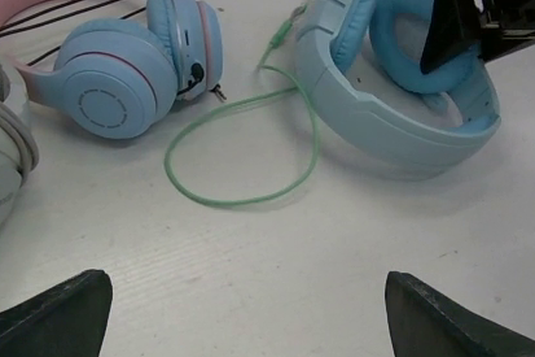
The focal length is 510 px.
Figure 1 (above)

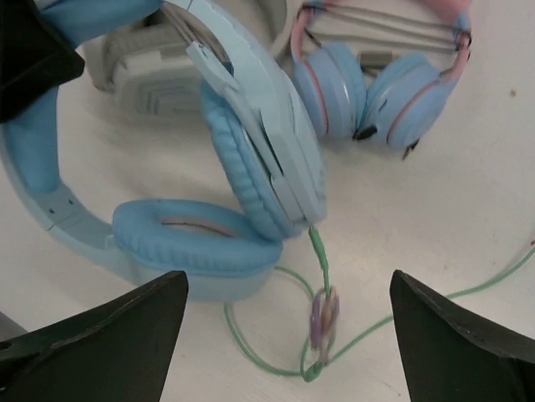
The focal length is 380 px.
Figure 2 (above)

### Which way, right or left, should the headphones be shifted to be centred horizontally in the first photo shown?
left

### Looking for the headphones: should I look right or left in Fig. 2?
right

